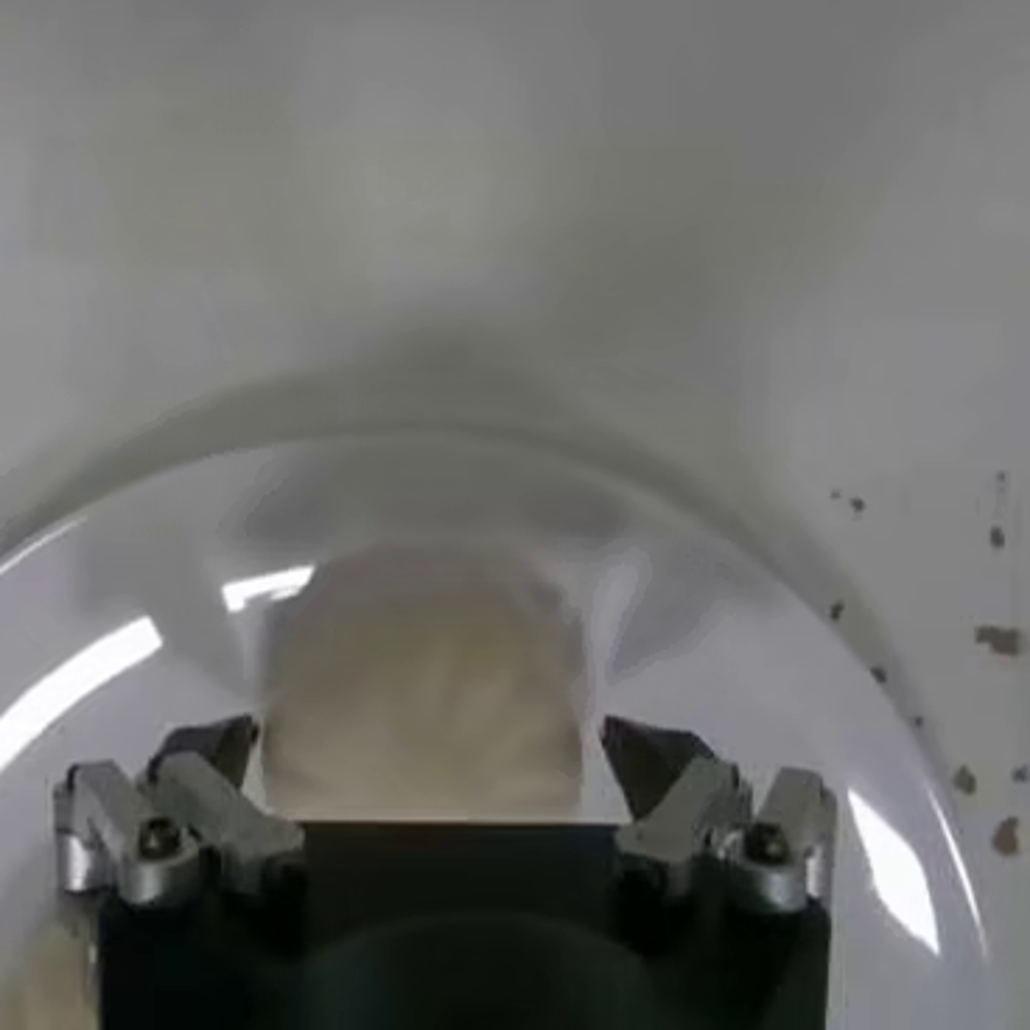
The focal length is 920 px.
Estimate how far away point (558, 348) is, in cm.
25.3
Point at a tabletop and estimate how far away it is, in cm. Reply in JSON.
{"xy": [995, 645], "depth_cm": 25.8}
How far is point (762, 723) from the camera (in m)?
0.246
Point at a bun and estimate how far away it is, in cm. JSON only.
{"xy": [421, 681], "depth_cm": 24.0}
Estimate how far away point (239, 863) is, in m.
0.142
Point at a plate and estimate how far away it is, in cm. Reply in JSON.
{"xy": [46, 734], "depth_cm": 23.2}
